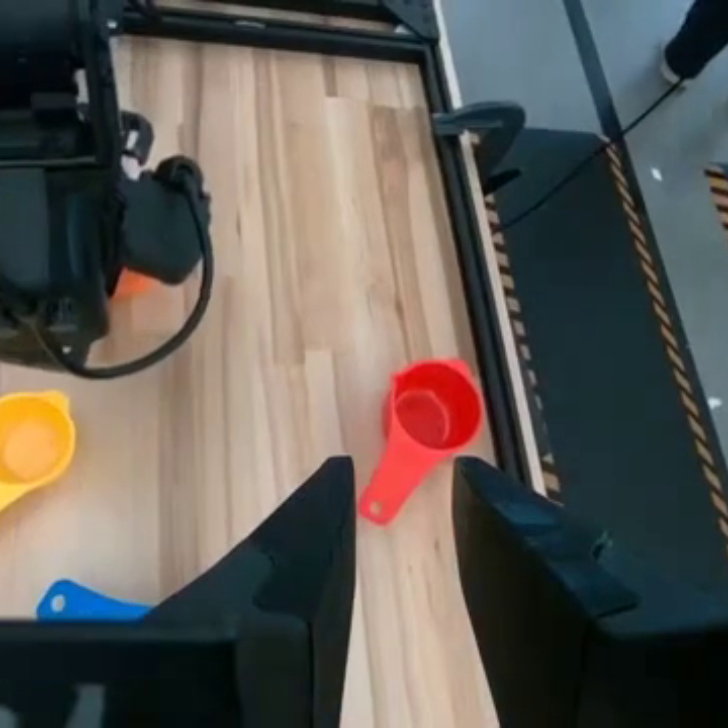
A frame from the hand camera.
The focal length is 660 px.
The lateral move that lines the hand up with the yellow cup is 242 millimetres to the left.
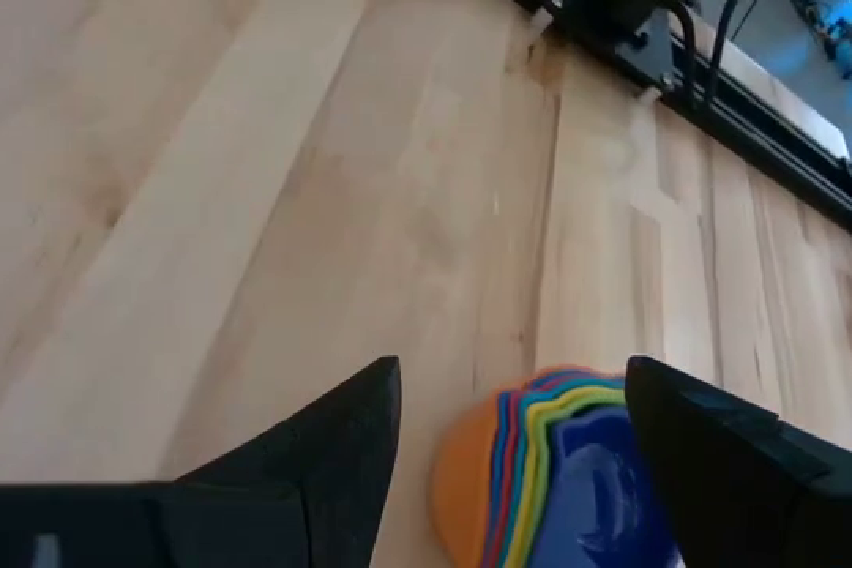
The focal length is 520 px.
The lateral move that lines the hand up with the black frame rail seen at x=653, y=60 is 131 millimetres to the right.
